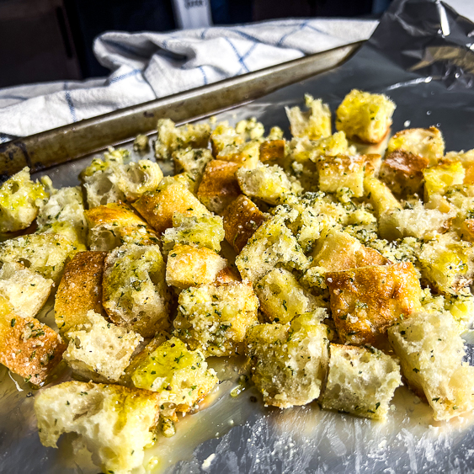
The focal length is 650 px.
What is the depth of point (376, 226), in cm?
26.6
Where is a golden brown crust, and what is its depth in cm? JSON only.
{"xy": [13, 338], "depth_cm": 21.5}
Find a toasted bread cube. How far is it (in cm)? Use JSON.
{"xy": [436, 363], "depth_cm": 20.5}
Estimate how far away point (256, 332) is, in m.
0.219
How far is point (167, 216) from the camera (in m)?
0.261
